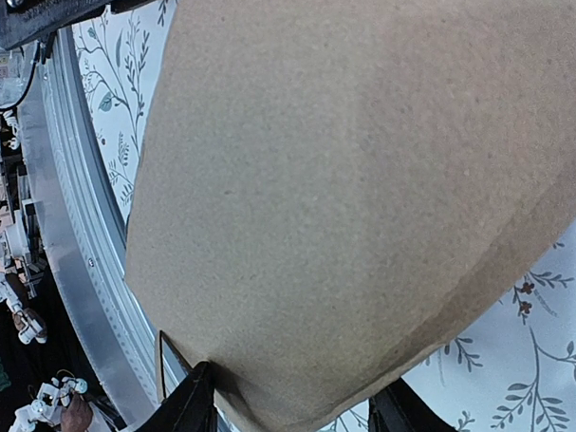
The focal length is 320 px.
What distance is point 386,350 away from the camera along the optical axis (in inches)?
2.46

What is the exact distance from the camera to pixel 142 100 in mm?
179

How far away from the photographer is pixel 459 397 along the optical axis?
3.75 inches

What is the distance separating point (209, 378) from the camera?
0.087 metres

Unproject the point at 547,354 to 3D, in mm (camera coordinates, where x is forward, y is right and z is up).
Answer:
(73, 82, -44)

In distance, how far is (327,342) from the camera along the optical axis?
2.68 inches

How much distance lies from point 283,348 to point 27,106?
758mm

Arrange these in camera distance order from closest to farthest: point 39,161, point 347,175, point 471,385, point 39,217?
1. point 347,175
2. point 471,385
3. point 39,161
4. point 39,217

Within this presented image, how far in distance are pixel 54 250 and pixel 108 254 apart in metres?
0.367

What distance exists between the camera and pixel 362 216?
0.061 metres

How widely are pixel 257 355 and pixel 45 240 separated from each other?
2.443 ft

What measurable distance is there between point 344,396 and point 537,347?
0.065m

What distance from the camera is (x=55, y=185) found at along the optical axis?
0.386 metres

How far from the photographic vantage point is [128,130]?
19.7cm

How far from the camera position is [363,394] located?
2.68 inches

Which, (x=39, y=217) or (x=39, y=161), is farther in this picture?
(x=39, y=217)

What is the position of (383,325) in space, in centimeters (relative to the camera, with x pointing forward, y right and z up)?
(6.2, 2.0, -2.2)

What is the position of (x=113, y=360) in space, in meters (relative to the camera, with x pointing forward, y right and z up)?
(0.400, -0.258, -0.215)

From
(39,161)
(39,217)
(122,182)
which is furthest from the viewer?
(39,217)

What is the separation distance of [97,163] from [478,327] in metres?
0.302

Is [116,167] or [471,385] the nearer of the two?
[471,385]

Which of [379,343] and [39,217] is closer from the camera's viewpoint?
[379,343]

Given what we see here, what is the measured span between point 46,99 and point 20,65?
0.450 metres
